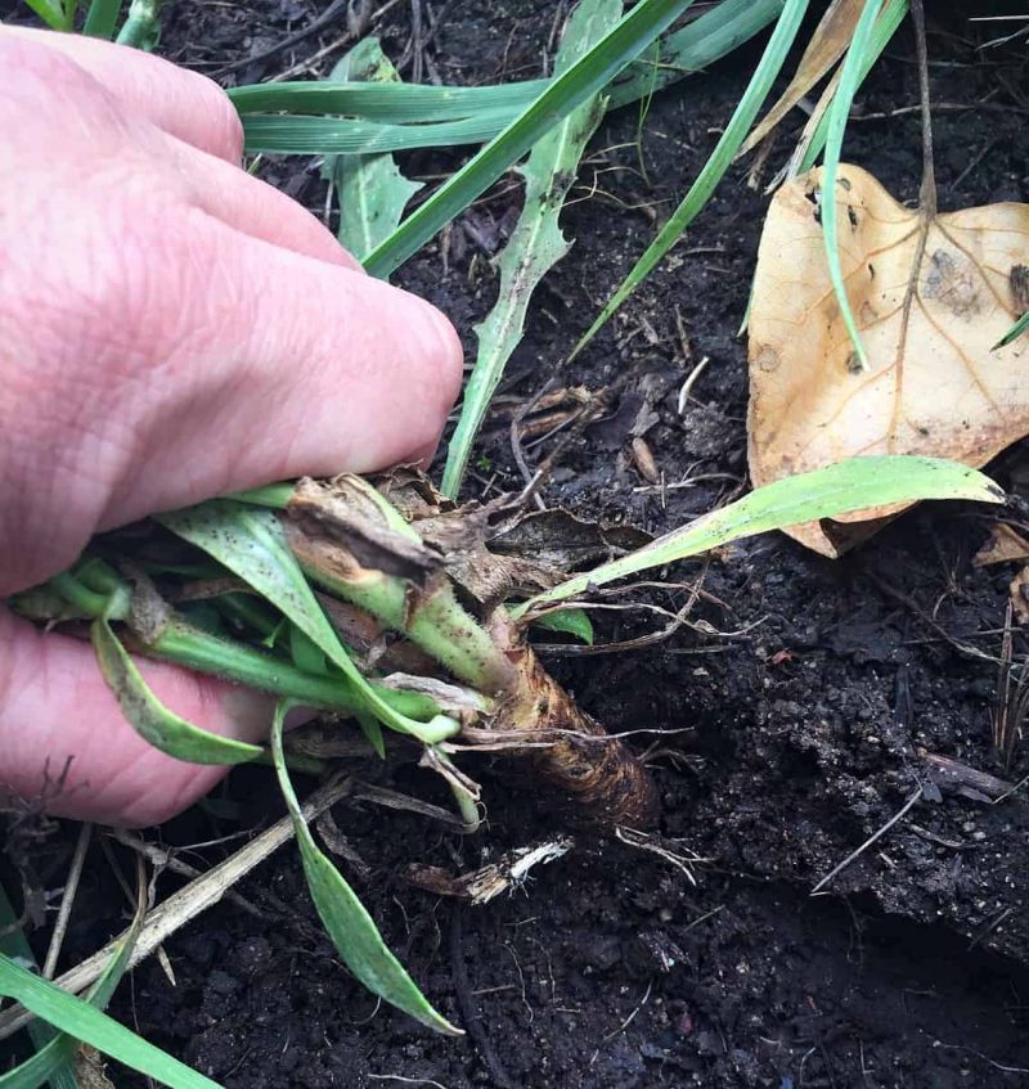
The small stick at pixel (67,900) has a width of 0.2cm.
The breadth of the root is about 1.1cm.
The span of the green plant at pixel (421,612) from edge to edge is 6.8cm.
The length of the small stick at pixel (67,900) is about 2.2cm.
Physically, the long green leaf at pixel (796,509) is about 6.3cm in length.
